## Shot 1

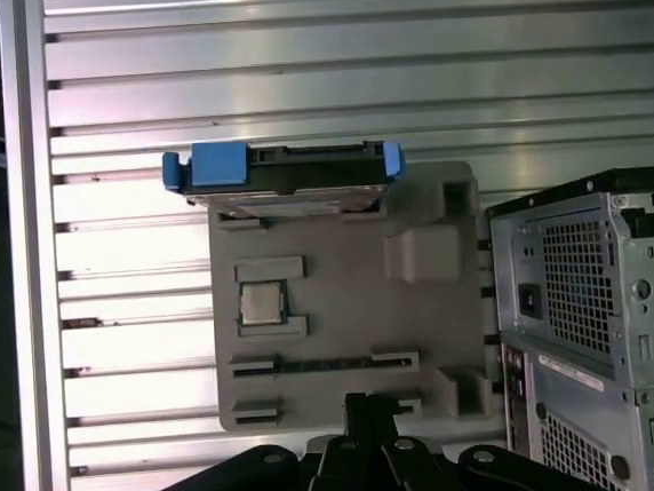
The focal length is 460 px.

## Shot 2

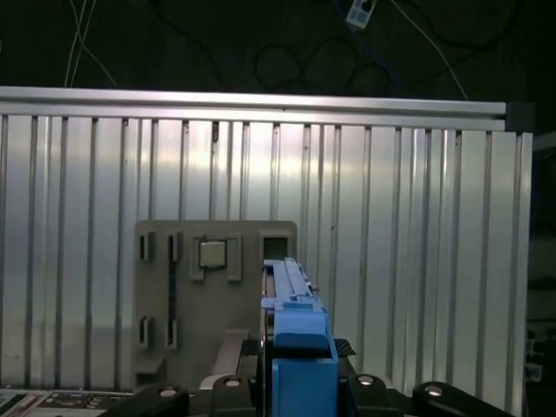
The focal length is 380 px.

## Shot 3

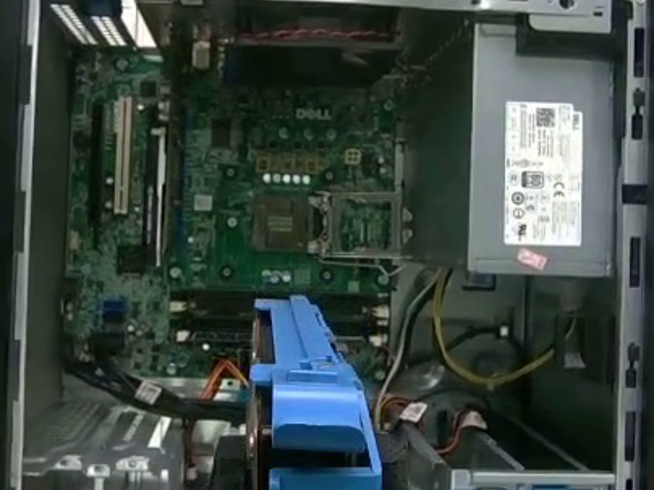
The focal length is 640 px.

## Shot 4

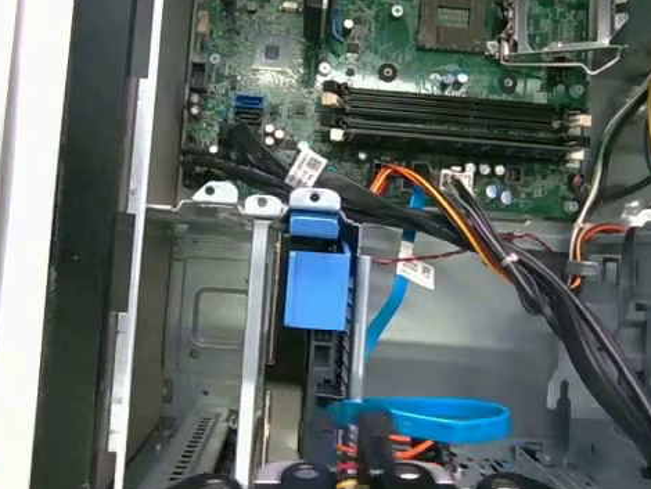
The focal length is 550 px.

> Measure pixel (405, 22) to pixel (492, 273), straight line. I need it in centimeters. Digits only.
17
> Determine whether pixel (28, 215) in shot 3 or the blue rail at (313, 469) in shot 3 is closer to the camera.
blue rail at (313, 469) in shot 3
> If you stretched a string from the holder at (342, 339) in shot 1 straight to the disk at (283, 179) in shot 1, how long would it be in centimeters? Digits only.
18
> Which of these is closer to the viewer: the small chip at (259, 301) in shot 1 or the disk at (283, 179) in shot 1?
disk
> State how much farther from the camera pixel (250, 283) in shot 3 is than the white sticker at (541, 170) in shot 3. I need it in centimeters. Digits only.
12
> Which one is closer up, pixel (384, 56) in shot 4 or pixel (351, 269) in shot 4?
pixel (351, 269) in shot 4
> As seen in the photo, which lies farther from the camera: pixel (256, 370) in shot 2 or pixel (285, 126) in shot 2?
pixel (285, 126) in shot 2
